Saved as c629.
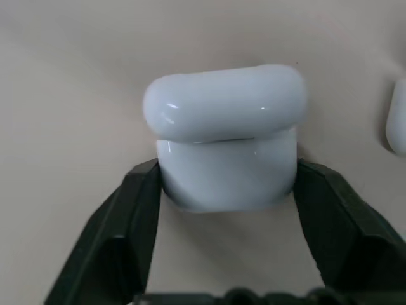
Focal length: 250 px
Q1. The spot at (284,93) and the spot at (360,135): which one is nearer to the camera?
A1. the spot at (284,93)

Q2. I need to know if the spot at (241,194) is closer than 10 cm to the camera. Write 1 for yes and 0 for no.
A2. 1

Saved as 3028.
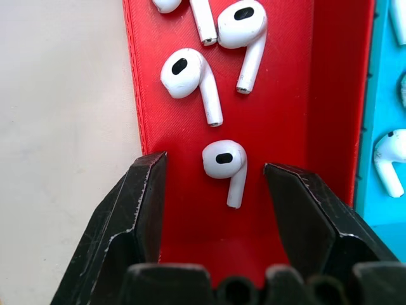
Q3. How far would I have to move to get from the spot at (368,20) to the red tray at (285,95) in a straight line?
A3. roughly 3.7 cm

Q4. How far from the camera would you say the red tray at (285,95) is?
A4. roughly 10.3 cm

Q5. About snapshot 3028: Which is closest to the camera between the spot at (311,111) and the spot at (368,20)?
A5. the spot at (368,20)

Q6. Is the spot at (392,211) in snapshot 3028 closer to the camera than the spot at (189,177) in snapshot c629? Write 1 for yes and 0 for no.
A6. 0

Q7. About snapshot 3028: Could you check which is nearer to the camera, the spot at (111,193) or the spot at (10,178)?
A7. the spot at (111,193)

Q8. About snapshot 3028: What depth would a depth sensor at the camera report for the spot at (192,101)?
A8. roughly 10.2 cm

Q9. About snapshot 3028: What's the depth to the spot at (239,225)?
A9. roughly 11.2 cm

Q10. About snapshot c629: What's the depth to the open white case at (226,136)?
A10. roughly 7.7 cm

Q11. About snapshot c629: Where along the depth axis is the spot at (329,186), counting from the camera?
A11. roughly 7.2 cm

